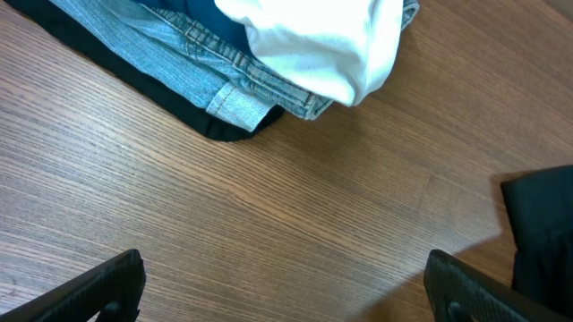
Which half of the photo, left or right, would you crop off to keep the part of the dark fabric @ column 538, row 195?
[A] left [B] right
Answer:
A
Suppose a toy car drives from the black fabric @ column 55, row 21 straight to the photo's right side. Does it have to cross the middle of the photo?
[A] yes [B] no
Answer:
A
